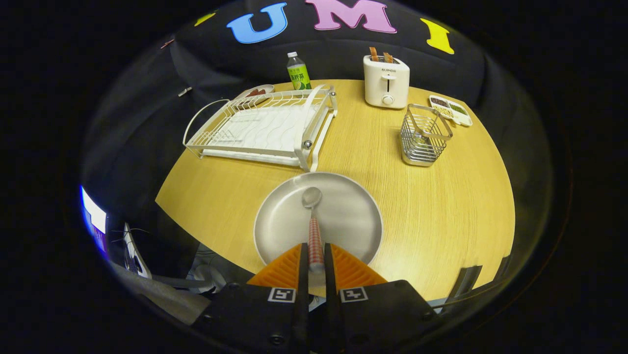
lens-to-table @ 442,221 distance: 8 inches
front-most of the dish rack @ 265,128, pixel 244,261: pixel 244,261
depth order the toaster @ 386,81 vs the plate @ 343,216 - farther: the toaster
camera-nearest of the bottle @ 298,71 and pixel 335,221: pixel 335,221
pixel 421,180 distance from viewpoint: 10 inches
